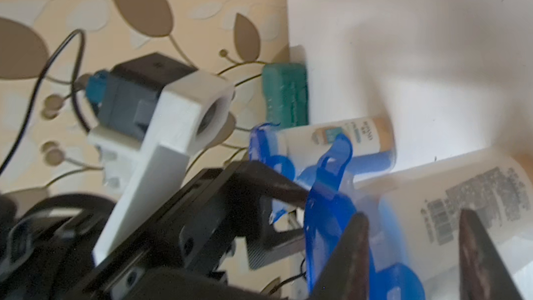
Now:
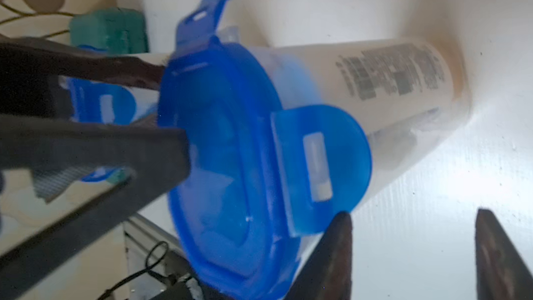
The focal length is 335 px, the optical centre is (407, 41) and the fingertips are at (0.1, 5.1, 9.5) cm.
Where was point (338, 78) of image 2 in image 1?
[421, 226]
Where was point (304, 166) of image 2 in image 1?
out of view
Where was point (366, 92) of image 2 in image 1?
[445, 236]
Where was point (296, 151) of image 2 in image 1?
out of view
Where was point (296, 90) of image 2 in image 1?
[389, 248]
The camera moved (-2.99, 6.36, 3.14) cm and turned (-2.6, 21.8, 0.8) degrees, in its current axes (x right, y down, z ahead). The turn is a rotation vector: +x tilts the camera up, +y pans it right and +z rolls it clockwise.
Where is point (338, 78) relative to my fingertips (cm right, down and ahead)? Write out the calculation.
In image 1: (421, 226)
Lens distortion: small, but non-square pixels can throw off triangulation
Depth by eye ≈ 13.9 cm
Right of the camera = (x − centre x) × depth ÷ focal length = (338 − 407) × 13.9 ÷ 335 = -2.9 cm
Down from the camera = (y − centre y) × depth ÷ focal length = (78 − 41) × 13.9 ÷ 335 = 1.5 cm
From the fingertips = (right, down, depth) − fingertips = (-2.9, 1.5, 13.9) − (0.1, 5.1, 9.5) = (-3.0, -3.6, 4.4) cm
Would the fingertips close on that exact spot? no
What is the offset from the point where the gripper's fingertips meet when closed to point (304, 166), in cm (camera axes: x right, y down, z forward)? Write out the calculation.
In image 1: out of view, so can't triangulate
Depth by eye ≈ 10.9 cm
Right of the camera ≈ -3.4 cm
Down from the camera ≈ 3.8 cm
From the fingertips = (right, down, depth) − fingertips = (-3.4, 3.8, 10.9) − (0.1, 5.1, 9.5) = (-3.5, -1.3, 1.4) cm
Would the fingertips close on that exact spot? no
